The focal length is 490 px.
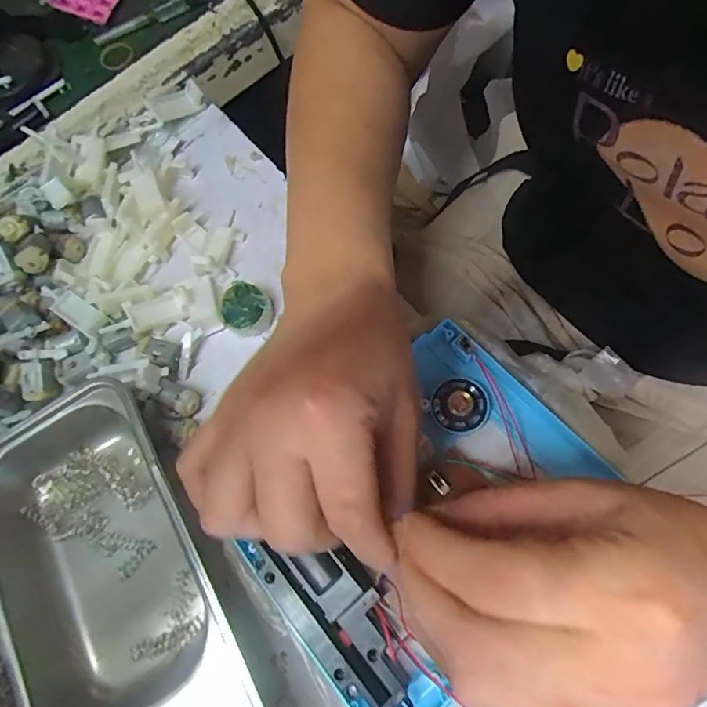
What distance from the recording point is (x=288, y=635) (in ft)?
0.777

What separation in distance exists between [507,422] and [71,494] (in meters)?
0.260

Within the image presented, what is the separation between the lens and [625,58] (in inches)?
6.56

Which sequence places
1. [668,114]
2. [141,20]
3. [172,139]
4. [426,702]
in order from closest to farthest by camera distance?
[668,114], [426,702], [172,139], [141,20]

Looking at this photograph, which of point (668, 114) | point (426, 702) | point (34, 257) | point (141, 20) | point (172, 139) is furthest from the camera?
point (141, 20)

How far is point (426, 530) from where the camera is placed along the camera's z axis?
0.168 meters

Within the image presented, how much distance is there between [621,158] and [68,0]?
1.658 ft

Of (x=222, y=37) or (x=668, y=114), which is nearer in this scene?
(x=668, y=114)

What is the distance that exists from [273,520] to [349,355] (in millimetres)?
67

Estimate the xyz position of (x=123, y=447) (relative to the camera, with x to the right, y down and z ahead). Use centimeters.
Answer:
(-14.5, 5.9, 30.7)

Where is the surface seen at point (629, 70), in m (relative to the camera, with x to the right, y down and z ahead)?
(0.094, -0.097, 0.167)

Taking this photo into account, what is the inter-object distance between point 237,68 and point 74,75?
14.3 cm

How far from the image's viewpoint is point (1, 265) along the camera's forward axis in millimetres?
334

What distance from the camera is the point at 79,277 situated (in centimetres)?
33.6

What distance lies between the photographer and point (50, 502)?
29.4 cm

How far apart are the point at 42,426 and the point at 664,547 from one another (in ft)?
1.005

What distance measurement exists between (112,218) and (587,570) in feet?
1.201

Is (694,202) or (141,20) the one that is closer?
(694,202)

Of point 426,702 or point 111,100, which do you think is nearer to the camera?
point 426,702

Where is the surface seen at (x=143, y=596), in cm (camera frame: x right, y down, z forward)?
(-12.2, 14.1, 28.2)

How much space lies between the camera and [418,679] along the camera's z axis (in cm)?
22.3

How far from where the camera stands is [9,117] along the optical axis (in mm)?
411

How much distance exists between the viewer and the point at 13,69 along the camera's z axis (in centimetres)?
41.5
